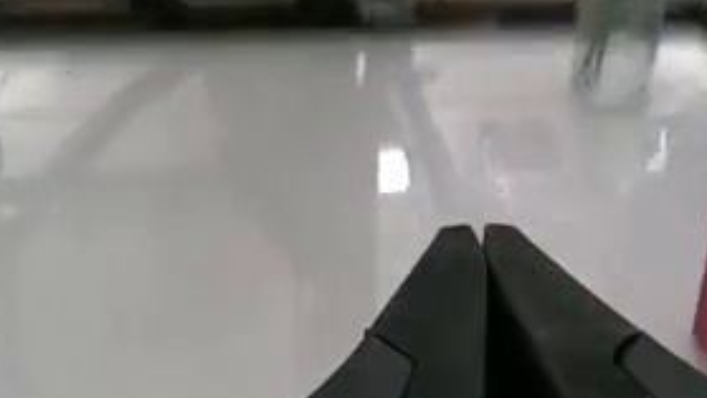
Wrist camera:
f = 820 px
> Point 639,275 to point 515,125, how far, in mm? Digits only.
194
> Work out how far point 546,140 is from the camera's viewpoint. Report lengths in mm. Digits only.
575
> How far off is point 634,384 from whoever took this picture, in mm? Digits only.
65
> farther from camera: point 492,34 or point 399,368?
point 492,34
> Point 639,275 or point 515,125, farther from camera?
point 515,125
